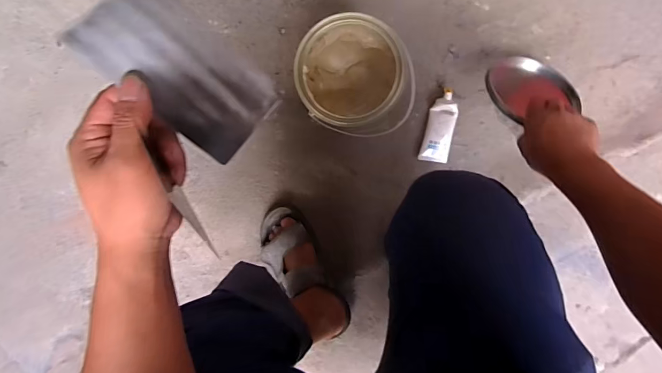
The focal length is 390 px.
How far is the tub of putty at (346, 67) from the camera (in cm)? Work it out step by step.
Opposite edges: (354, 12), (354, 136)
Real span ≈ 20.3 cm
Span in the image = 136 - 12 = 124 px
Depth = focal length · real span / span in the image = 390 · 20.3 / 124 = 63.8 cm
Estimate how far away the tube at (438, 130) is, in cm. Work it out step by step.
Opposite edges: (449, 89), (431, 162)
Real span ≈ 13.3 cm
Span in the image = √((449 - 431)² + (162 - 89)²) = 75 px
Depth = focal length · real span / span in the image = 390 · 13.3 / 75 = 69.2 cm
